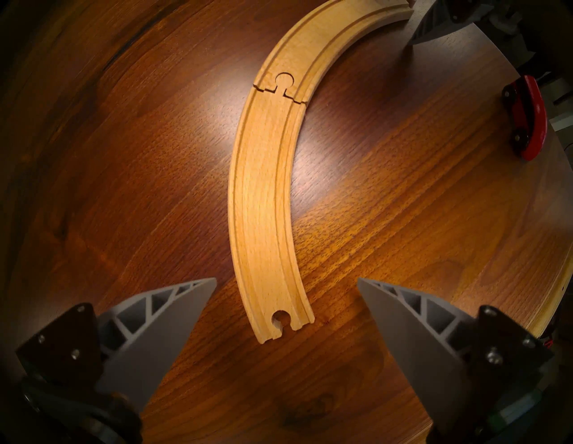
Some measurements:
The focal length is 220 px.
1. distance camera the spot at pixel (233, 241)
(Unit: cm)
13.7
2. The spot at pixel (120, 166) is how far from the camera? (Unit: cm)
14.9
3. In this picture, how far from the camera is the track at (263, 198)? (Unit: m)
0.137
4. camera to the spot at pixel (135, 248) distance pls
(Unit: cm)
14.8
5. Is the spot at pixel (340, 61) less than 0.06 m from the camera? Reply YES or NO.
NO
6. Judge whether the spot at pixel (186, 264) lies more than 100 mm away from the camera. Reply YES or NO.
YES
